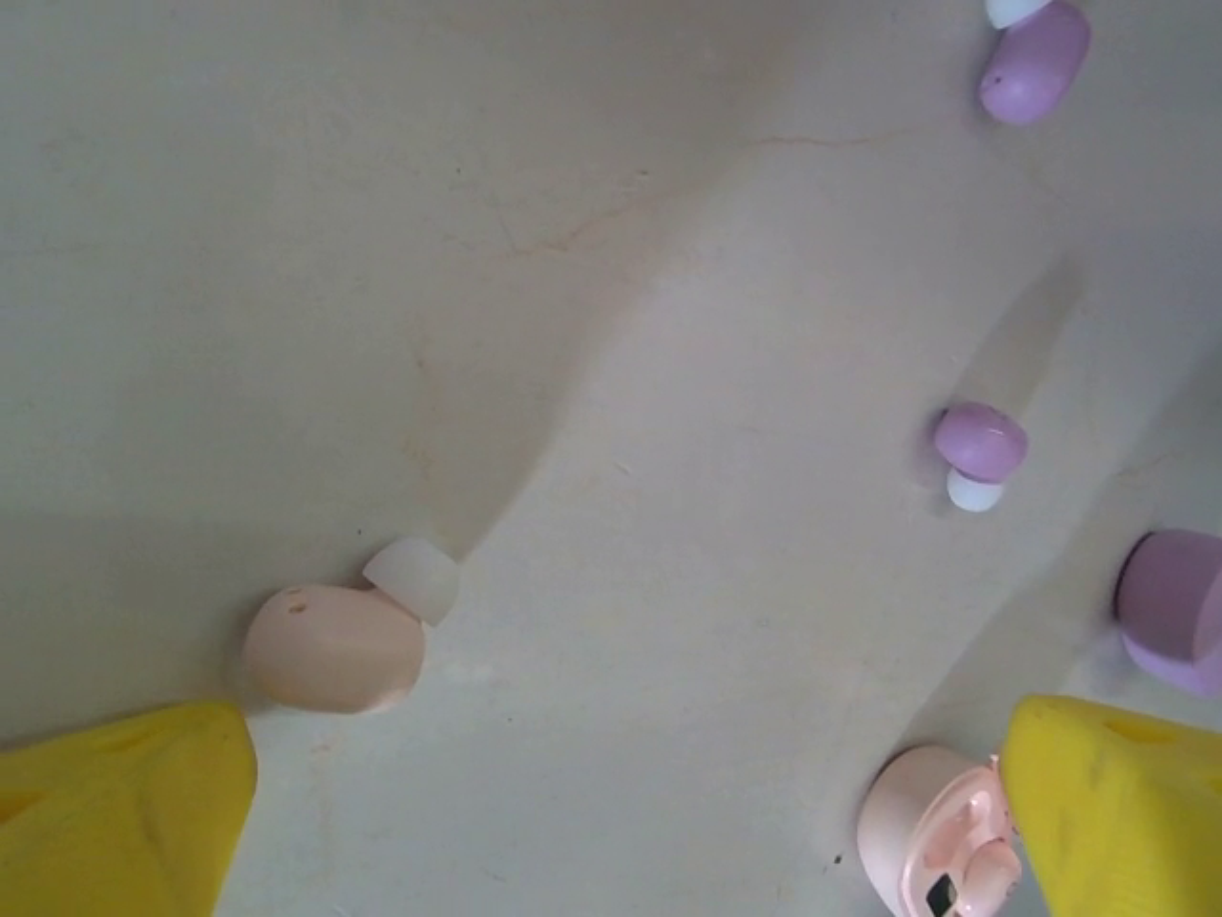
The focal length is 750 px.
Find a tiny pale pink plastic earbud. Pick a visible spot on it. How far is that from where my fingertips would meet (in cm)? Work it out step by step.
Where the fingertips would meet: pixel (624, 736), depth ≈ 9.4 cm
Tiny pale pink plastic earbud: pixel (329, 648), depth ≈ 9.2 cm
Ahead = object depth − fingertip depth = 9.2 − 9.4 = -0.2 cm
Right of the fingertips ≈ -3.6 cm
Down from the fingertips ≈ -1.1 cm
Straight-line distance = √(ahead² + right² + down²) = √((-0.2)² + (-3.6)² + (-1.1)²) = 3.8 cm
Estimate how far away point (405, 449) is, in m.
0.100
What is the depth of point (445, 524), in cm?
10.6
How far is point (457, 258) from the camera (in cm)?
9.7
